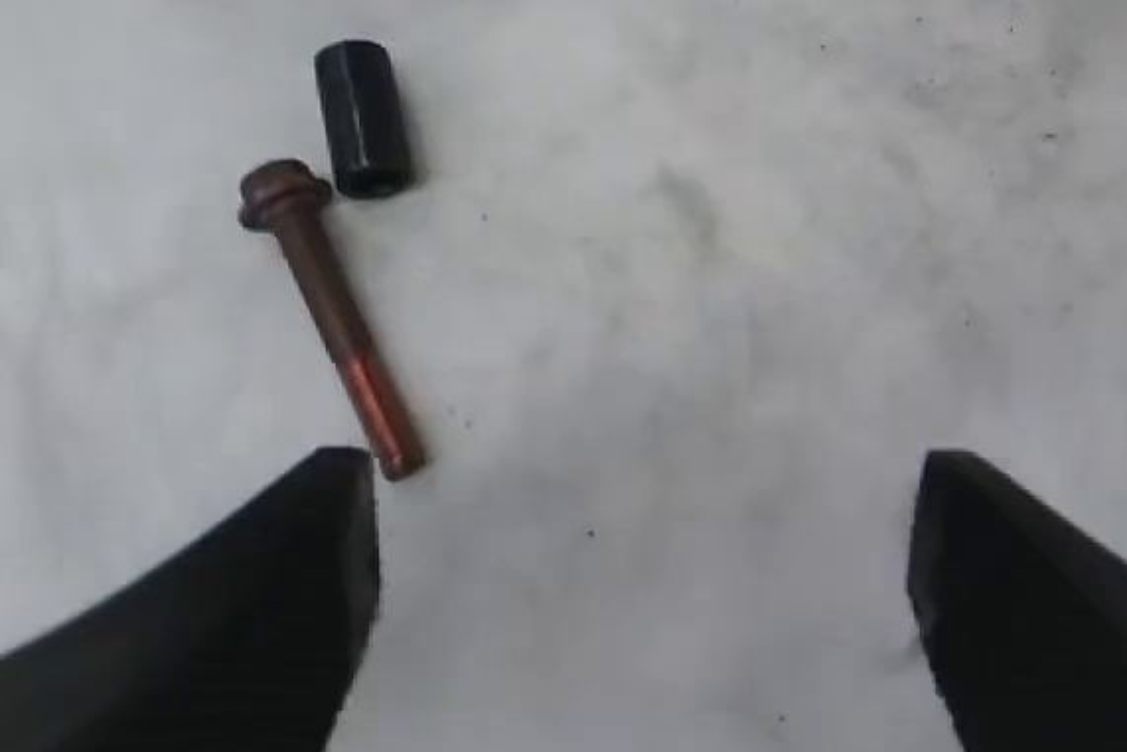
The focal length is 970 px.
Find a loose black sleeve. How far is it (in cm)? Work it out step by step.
Pixel: (360, 121)
Opposite edges: (350, 41), (378, 198)
Size in pixels = √((378 - 350)² + (198 - 41)²) = 159 px
Actual size ≈ 3.6 cm
Distance = focal length · actual size / size in pixels = 970 · 3.6 / 159 = 22.0 cm
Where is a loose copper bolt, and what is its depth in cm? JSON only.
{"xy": [332, 322], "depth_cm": 20.5}
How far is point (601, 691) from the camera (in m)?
0.192
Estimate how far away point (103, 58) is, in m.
0.231
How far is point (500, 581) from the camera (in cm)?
19.7
